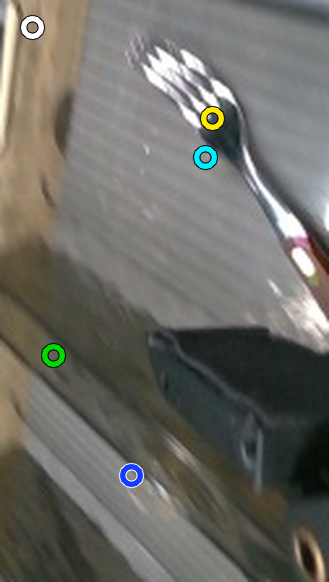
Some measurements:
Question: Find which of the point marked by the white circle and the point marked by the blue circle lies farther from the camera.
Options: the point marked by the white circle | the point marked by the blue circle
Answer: the point marked by the blue circle

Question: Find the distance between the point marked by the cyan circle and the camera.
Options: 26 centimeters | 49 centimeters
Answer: 26 centimeters

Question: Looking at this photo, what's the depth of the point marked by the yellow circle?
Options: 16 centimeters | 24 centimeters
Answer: 24 centimeters

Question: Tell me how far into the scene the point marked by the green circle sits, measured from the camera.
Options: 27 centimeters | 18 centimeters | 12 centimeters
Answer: 27 centimeters

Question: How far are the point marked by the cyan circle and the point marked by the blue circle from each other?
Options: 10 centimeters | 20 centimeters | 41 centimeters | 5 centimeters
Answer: 20 centimeters

